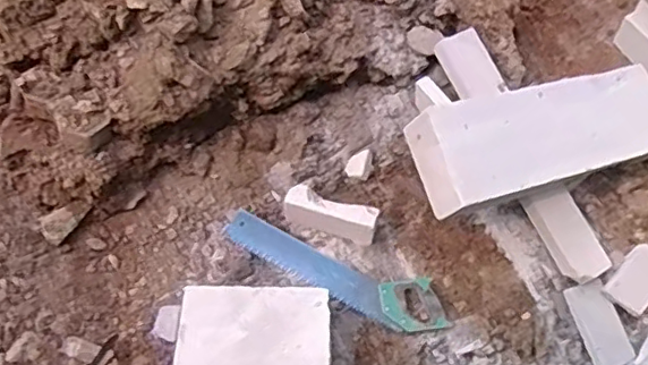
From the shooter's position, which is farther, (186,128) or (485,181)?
(186,128)

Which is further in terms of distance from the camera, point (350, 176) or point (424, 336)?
point (350, 176)

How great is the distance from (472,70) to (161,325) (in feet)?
2.716

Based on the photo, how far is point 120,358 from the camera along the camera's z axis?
1251mm

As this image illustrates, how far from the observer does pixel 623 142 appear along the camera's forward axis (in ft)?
4.247

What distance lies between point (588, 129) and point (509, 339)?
442mm

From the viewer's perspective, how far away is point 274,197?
4.695 feet

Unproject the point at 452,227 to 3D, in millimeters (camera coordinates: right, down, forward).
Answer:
(276, 97, 1397)

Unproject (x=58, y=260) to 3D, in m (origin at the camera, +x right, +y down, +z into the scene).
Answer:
(-0.534, 0.157, 1.310)

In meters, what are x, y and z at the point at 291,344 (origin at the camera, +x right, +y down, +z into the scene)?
(-0.058, 0.290, 1.161)

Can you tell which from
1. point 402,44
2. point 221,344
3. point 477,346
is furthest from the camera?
point 402,44

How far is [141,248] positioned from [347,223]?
43.1 cm

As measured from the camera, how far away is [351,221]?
4.346 ft

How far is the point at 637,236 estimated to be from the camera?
141.1 cm

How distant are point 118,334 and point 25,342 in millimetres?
179

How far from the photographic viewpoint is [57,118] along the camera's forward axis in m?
1.227

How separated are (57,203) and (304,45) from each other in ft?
1.888

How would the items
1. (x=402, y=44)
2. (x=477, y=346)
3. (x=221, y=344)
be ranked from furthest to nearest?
(x=402, y=44) → (x=477, y=346) → (x=221, y=344)

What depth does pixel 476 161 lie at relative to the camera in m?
1.174

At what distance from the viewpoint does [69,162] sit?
1266 millimetres

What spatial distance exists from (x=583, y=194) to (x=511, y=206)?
0.165 metres

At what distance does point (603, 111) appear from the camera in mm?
1313

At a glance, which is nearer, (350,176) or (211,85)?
(211,85)
